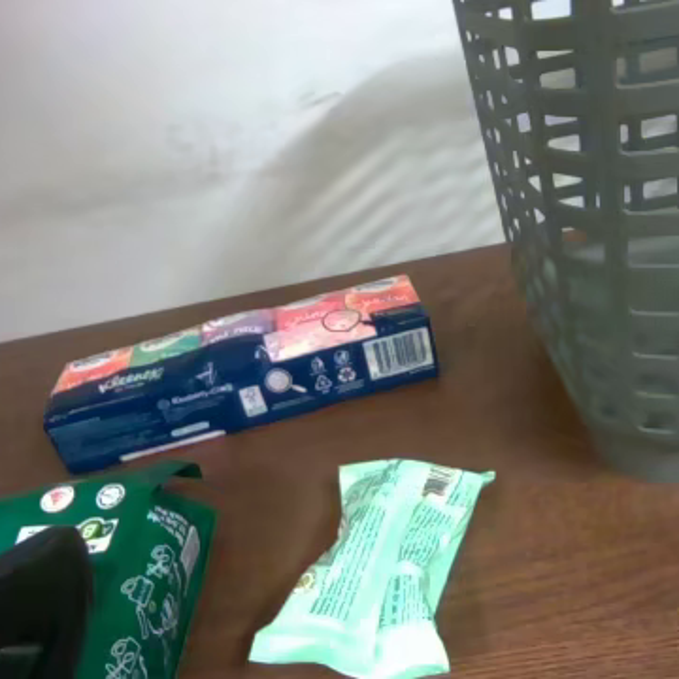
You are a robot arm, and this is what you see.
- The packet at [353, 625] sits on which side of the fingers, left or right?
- left
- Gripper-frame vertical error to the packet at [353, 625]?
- down by 0.141 m
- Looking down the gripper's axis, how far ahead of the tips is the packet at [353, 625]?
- 0.102 m
